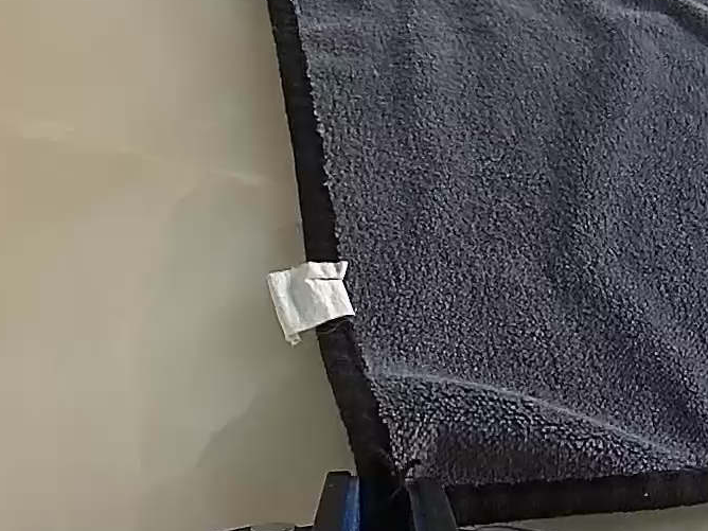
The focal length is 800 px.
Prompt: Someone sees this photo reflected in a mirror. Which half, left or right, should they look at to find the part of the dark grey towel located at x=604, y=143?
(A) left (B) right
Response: (A) left

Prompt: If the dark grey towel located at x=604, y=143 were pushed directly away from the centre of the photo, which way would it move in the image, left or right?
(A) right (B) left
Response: (A) right

